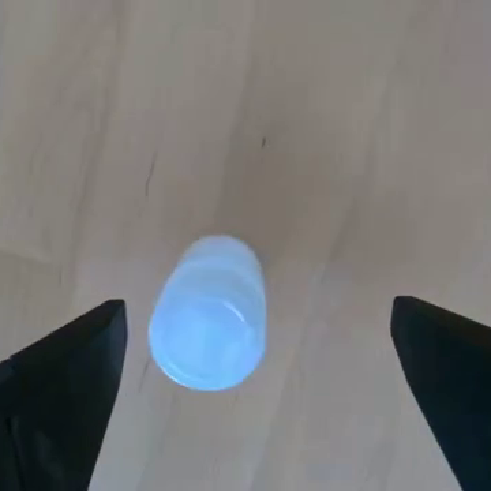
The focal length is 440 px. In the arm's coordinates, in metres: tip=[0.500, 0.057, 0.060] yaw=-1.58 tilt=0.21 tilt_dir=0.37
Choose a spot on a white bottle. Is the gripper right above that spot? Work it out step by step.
White bottle: at (207, 329)
Where the gripper would land: (262, 302)
Offset right in the picture ≈ -0.014 m
Offset up in the picture ≈ -0.004 m
Picture right, in the arm's axes = (cos(yaw), sin(yaw)) = (cos(-1.58), sin(-1.58)) = (-0.009, -1.000)
Picture up, in the arm's axes = (-sin(yaw), cos(yaw)) = (1.000, -0.009)
Move = offset right × picture right + offset up × picture up = -0.014 × (-0.009, -1.000) + (-0.004) × (1.000, -0.009) = (-0.004, 0.014) m
New position = tip + move = (0.500, 0.057) + (-0.004, 0.014) = (0.496, 0.071) m
Length of the move = √((-0.004)² + 0.014²) = 0.015 m
Lined up (within 0.02 m)? 0.015 < 0.02, so yes
